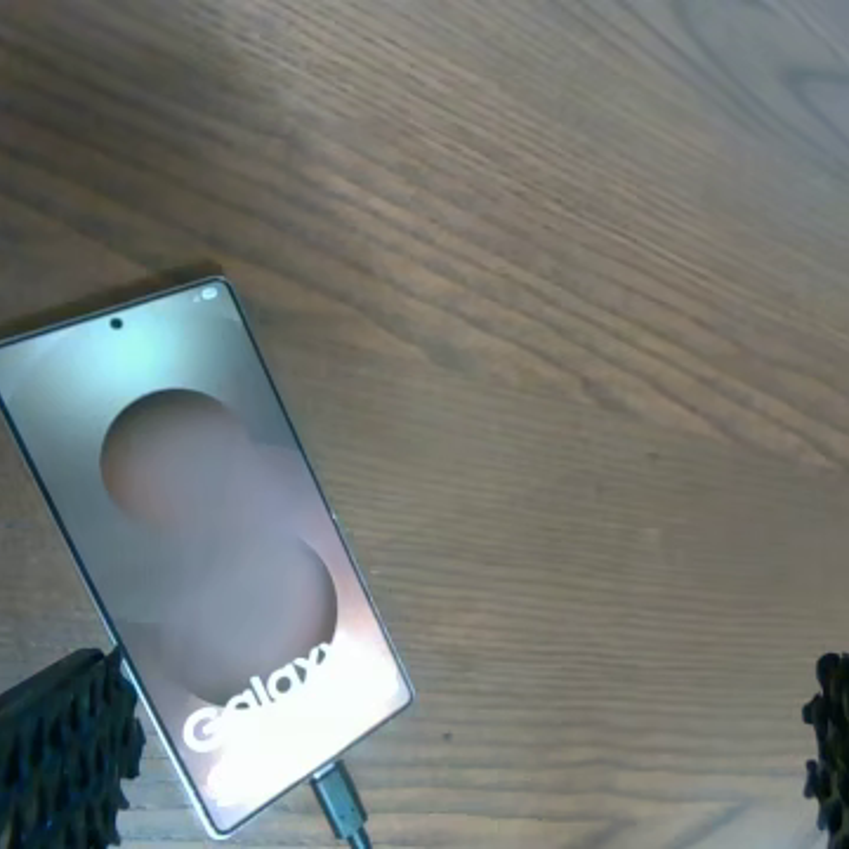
The gripper must shift which way to line up with the phone at (137,399), left or right? left
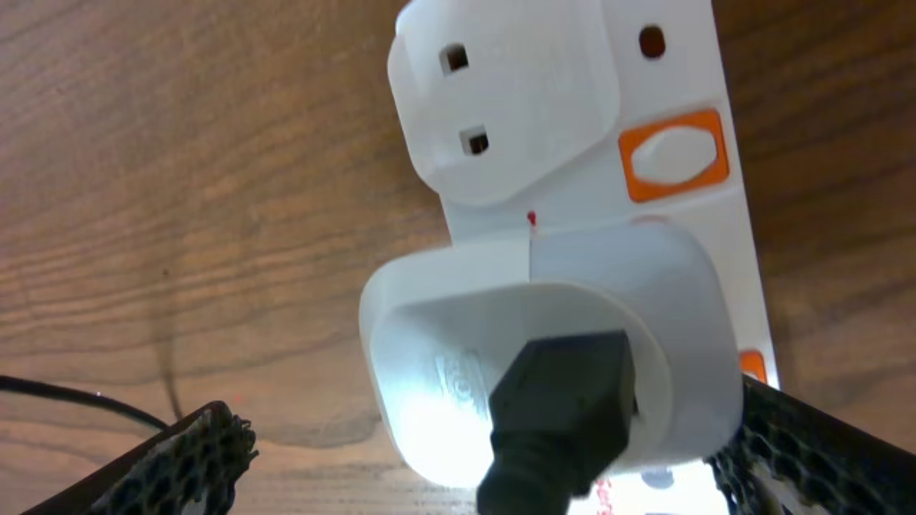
The gripper must shift which way to line up with the black connector at (561,399), left or right? right
